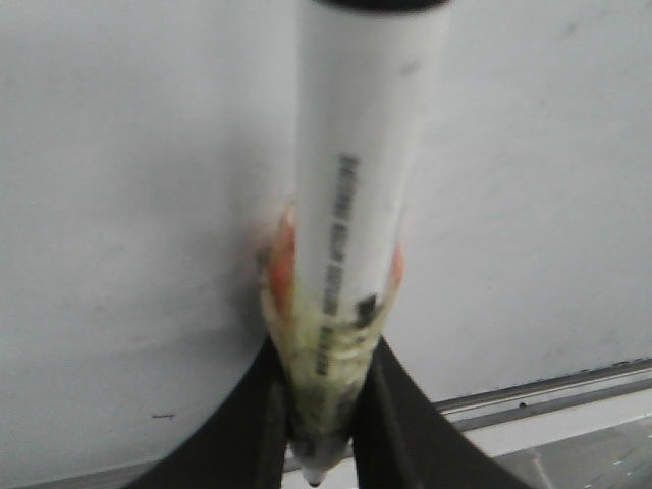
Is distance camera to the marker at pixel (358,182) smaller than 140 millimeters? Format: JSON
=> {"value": true}
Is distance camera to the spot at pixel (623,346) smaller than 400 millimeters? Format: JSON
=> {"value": true}
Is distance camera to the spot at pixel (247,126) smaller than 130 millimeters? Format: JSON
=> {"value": true}
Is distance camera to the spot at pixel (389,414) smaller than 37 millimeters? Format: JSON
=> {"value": false}
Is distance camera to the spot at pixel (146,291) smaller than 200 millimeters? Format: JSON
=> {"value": true}
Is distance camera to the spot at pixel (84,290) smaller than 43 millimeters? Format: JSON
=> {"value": false}
